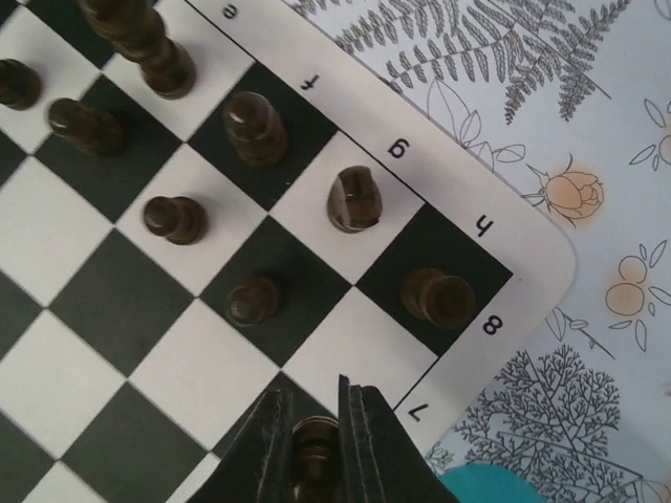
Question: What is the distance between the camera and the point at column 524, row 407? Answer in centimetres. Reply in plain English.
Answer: About 15.3 cm.

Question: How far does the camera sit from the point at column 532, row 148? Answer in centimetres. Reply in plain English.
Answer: Approximately 15.4 cm.

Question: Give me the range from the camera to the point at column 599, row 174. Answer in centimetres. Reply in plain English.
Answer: It's roughly 15.4 cm from the lens.

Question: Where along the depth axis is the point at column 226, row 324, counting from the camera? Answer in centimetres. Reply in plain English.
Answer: 15.0 cm.

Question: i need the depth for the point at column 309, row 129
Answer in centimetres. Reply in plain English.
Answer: It's about 15.1 cm away.

